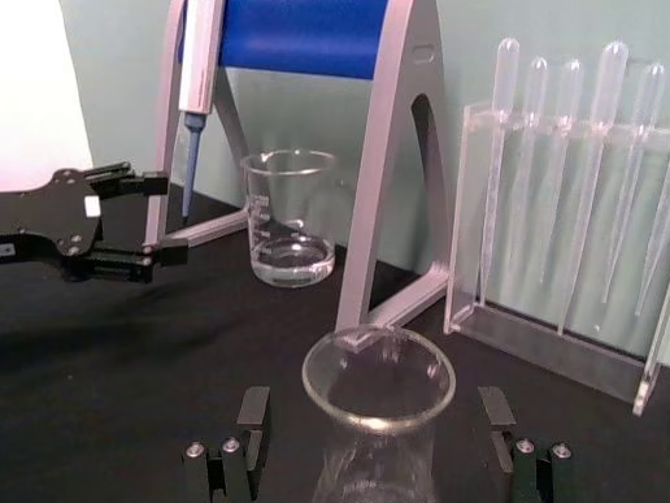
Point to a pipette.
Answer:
[199, 59]

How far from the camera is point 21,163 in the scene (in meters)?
0.910

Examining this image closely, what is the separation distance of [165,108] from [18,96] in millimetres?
538

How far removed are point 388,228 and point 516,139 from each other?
180mm

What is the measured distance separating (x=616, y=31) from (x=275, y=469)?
358 millimetres

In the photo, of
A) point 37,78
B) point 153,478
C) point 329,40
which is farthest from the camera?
point 37,78

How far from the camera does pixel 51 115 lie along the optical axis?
3.017 ft

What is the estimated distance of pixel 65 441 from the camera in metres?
0.324

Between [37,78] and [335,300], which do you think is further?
[37,78]

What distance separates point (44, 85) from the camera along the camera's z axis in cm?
89.8

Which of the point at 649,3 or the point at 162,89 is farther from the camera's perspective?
the point at 162,89

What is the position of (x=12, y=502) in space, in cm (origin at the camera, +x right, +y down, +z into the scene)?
(-17.6, 13.7, 28.5)

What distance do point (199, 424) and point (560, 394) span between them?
0.245m

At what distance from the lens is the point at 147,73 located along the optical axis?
763mm

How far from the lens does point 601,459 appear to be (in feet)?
0.988

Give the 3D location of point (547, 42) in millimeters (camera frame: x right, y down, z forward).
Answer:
(157, -154, 367)

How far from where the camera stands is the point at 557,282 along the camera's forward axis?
1.366ft

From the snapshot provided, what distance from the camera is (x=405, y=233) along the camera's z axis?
20.50 inches
